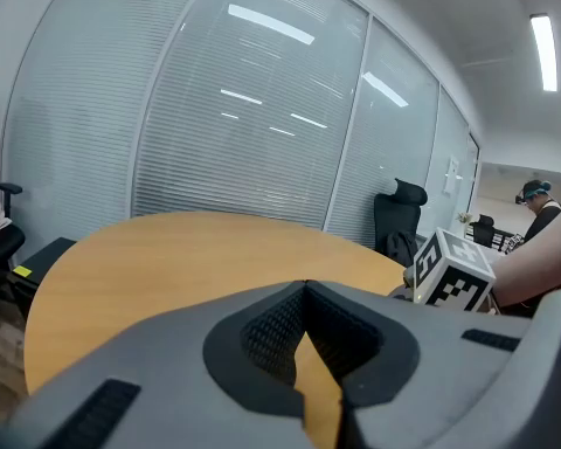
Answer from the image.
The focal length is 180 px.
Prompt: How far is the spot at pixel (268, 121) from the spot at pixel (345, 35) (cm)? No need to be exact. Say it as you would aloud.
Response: Eighty-two centimetres

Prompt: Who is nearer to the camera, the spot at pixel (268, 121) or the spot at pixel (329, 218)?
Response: The spot at pixel (268, 121)

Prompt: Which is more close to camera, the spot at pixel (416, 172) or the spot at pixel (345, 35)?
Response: The spot at pixel (345, 35)

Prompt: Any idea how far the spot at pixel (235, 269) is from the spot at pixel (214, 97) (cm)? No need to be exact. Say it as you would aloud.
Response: Seventy-six centimetres

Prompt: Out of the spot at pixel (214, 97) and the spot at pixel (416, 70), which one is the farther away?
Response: The spot at pixel (416, 70)

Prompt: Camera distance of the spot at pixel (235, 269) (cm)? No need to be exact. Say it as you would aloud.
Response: Forty-two centimetres

